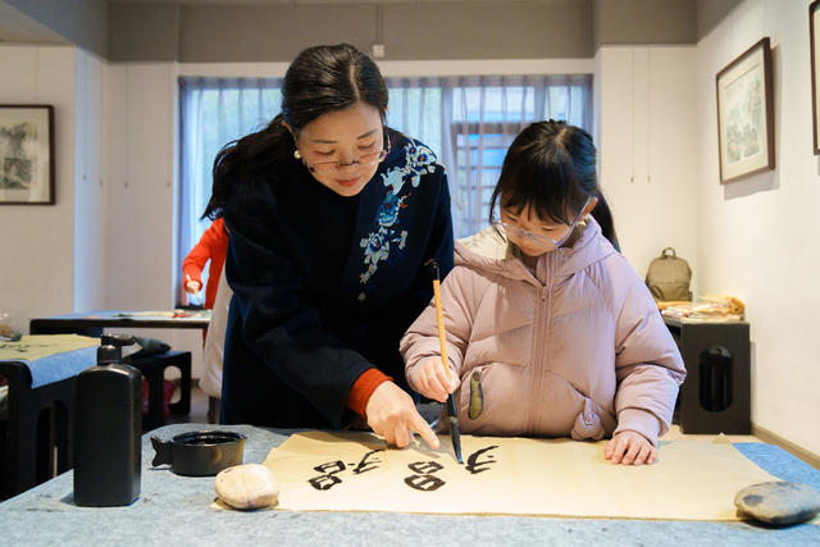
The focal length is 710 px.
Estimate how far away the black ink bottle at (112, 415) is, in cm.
81.7
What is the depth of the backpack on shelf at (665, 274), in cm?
452.0
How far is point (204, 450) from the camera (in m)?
0.97
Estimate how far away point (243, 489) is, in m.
0.83
